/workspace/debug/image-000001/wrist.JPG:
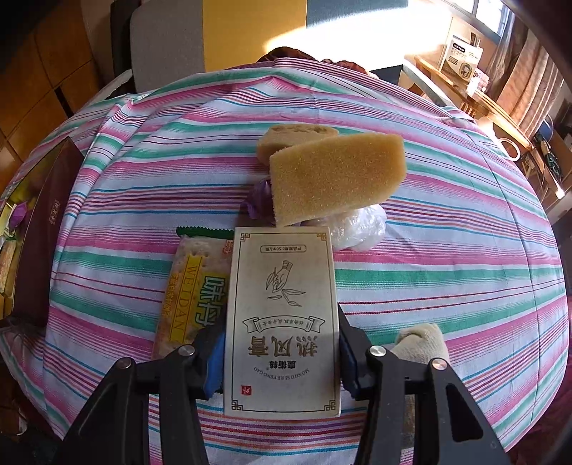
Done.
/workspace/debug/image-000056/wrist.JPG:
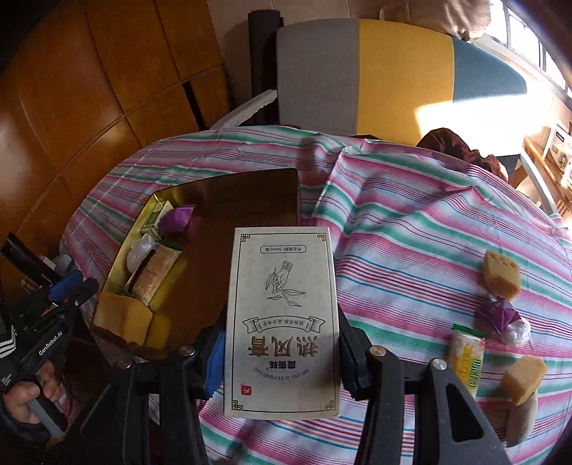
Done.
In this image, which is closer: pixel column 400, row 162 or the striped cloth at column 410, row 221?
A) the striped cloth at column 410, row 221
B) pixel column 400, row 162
A
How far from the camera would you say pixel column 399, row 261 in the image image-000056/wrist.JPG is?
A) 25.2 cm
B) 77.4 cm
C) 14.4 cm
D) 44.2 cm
A
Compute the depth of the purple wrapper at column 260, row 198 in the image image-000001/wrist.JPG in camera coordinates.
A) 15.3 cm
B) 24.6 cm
A
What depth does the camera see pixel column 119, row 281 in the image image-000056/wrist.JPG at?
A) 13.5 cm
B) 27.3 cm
B
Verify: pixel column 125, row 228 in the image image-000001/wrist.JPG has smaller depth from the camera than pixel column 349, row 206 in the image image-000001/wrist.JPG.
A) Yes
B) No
B
